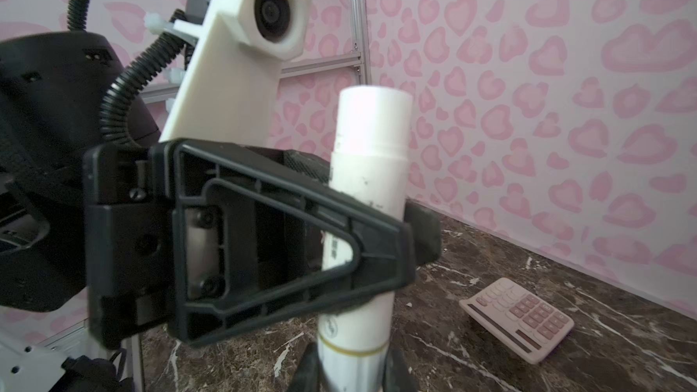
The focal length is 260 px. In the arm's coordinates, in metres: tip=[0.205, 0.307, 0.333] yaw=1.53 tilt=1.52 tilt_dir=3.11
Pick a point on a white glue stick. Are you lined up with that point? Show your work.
White glue stick: at (369, 165)
Where the gripper would land if lowered straight down: (345, 336)
Offset right in the picture ≈ 0.015 m
Offset up in the picture ≈ 0.011 m
Picture right, in the arm's axes = (cos(yaw), sin(yaw)) = (cos(1.53), sin(1.53)) = (0.041, 0.999)
Picture up, in the arm's axes = (-sin(yaw), cos(yaw)) = (-0.999, 0.041)
Move = offset right × picture right + offset up × picture up = 0.015 × (0.041, 0.999) + 0.011 × (-0.999, 0.041) = (-0.010, 0.015) m
New position = tip + move = (0.205, 0.307) + (-0.010, 0.015) = (0.195, 0.322) m
Distance to move = √((-0.010)² + 0.015²) = 0.018 m
Lined up (within 0.02 m)? 0.018 < 0.02, so yes
